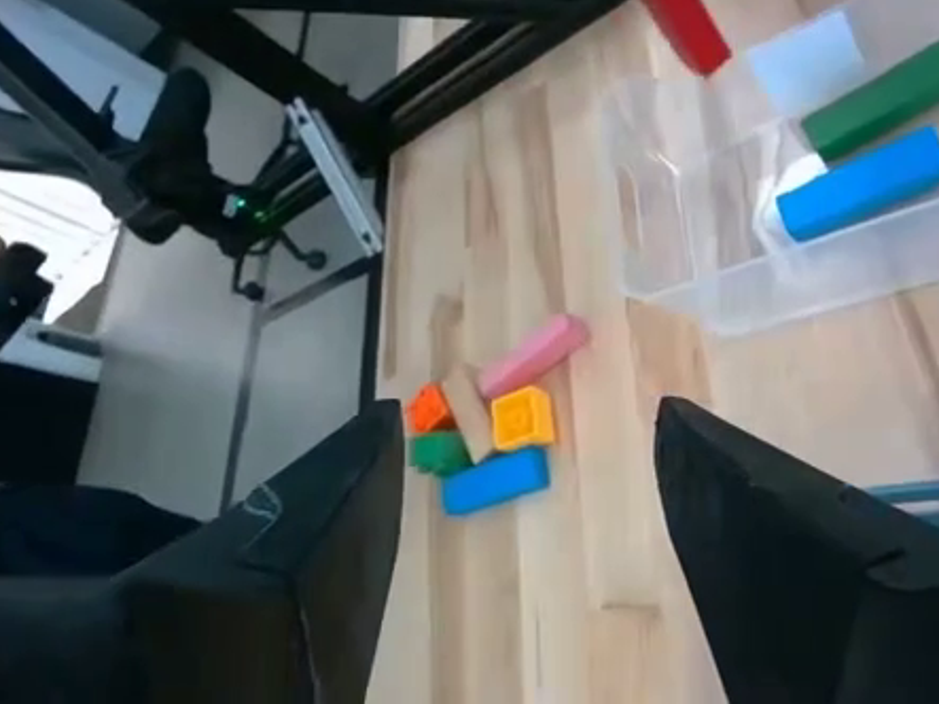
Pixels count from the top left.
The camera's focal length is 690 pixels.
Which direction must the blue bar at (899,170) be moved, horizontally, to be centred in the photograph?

left

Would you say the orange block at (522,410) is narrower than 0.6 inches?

no

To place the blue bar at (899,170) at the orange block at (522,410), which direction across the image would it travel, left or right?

left

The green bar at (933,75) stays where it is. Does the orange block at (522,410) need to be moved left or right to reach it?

right

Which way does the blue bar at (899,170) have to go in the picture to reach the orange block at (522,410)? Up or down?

down

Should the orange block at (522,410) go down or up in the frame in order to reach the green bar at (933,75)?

up

